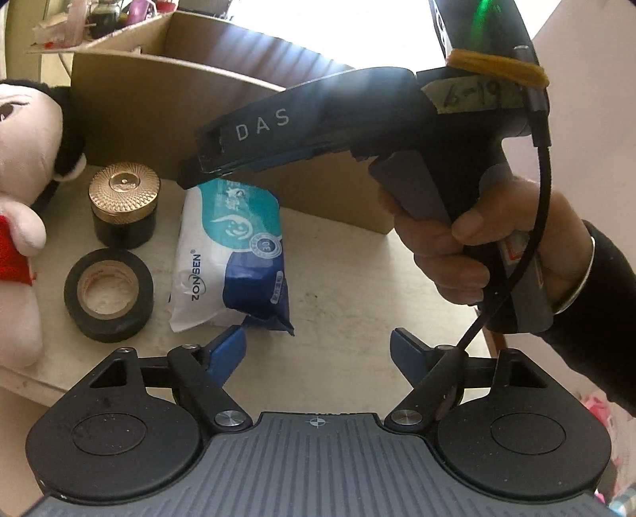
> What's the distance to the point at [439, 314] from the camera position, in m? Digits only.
0.338
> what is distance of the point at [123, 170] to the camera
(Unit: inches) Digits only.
7.7
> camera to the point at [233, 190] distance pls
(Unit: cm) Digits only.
22.1
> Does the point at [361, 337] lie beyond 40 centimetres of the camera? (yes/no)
no
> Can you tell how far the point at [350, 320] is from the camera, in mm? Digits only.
270
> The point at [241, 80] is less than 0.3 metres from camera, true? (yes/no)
yes
